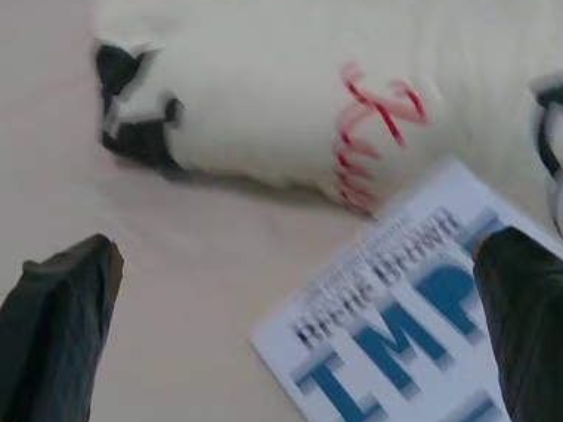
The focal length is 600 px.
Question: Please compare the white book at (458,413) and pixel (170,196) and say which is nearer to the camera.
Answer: the white book at (458,413)

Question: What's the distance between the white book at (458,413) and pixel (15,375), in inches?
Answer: roughly 8.6 in

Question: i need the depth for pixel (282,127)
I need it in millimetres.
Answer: roughly 323 mm

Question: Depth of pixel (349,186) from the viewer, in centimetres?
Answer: roughly 33.6 cm

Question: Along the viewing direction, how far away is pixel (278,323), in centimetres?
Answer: roughly 30.5 cm

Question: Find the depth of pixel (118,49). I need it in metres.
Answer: roughly 0.446 m

